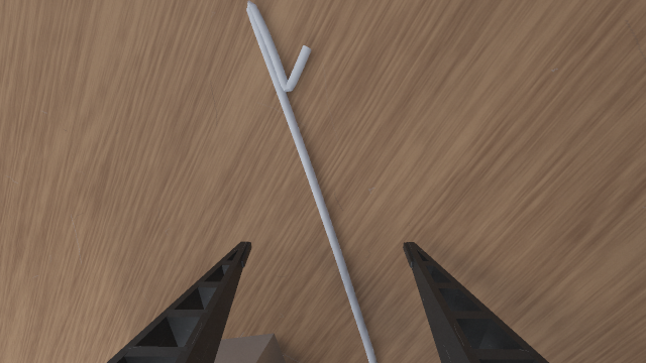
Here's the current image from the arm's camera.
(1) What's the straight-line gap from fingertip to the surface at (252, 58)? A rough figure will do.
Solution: 5 inches
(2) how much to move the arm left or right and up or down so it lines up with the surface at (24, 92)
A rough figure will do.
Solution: left: 10 inches, up: 2 inches
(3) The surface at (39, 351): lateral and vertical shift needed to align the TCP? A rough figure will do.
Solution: left: 13 inches, down: 8 inches
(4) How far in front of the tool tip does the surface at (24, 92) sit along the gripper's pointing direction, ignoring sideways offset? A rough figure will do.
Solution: 5 inches
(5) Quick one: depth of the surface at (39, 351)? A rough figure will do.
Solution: 12 inches
